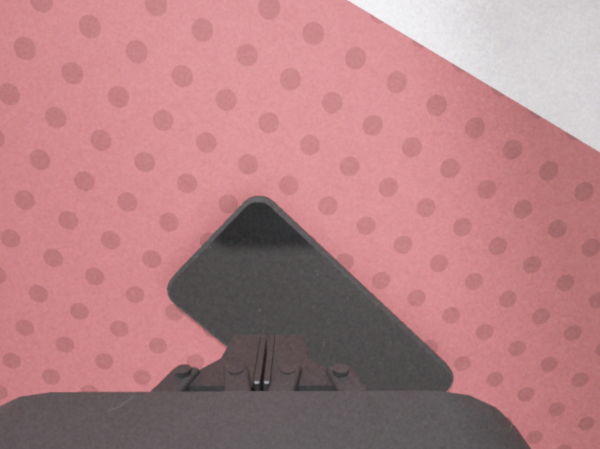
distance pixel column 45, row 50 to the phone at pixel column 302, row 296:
166 millimetres
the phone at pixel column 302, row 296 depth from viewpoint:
215 millimetres
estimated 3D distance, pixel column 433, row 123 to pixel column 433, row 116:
3 millimetres
